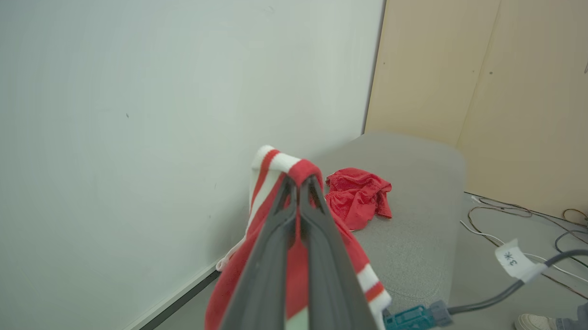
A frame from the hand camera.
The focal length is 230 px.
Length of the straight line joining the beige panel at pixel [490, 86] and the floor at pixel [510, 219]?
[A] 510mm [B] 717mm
B

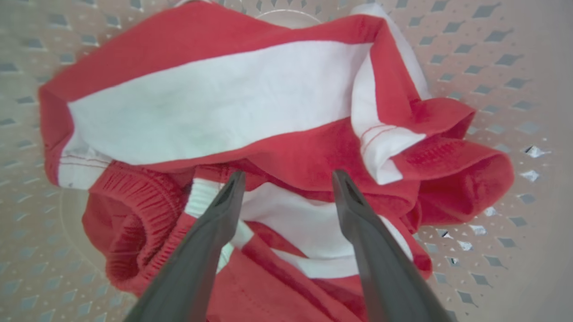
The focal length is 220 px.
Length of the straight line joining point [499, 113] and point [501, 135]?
13mm

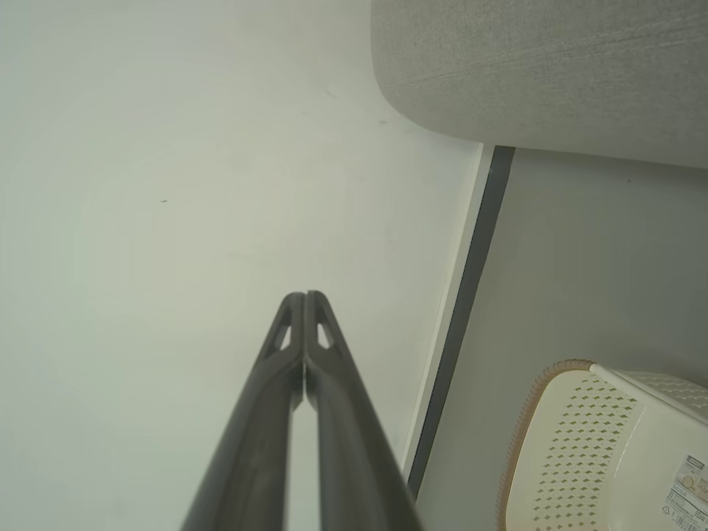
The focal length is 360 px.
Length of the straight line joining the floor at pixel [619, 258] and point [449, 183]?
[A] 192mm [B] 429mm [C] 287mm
C

